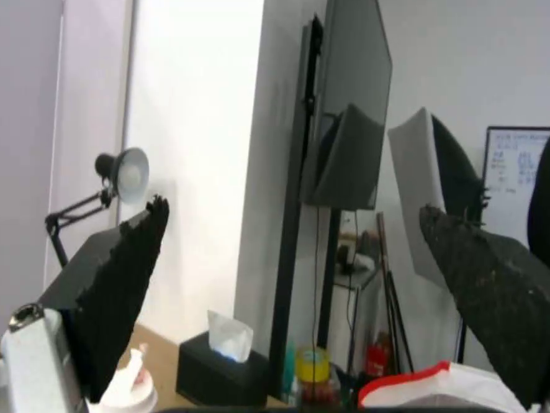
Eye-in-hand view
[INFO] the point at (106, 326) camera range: 0.07 m.
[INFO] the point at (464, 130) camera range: 2.36 m.
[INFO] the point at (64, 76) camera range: 1.21 m.
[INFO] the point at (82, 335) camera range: 0.07 m.
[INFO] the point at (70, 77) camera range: 1.20 m.
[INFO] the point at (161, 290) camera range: 1.01 m.
